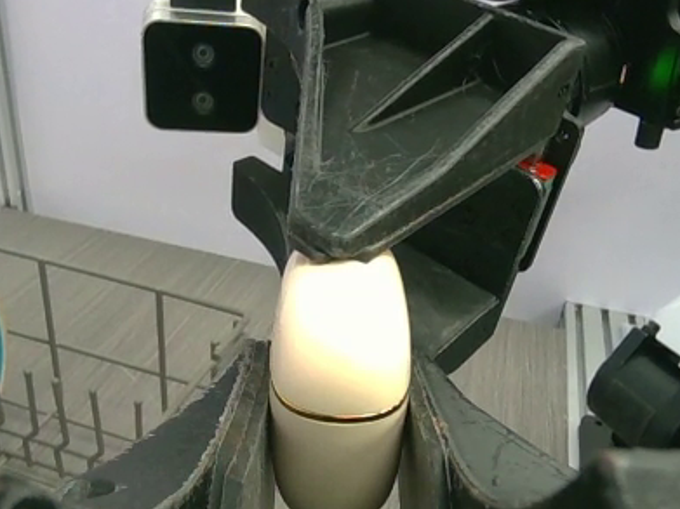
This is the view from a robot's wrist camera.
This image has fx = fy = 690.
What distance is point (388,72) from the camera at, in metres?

~0.164 m

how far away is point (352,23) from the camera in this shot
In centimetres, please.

~17.5 cm

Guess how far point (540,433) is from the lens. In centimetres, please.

~57.6 cm

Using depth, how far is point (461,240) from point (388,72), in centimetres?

~5.5 cm

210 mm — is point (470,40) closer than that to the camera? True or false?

True

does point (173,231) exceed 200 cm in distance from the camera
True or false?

False

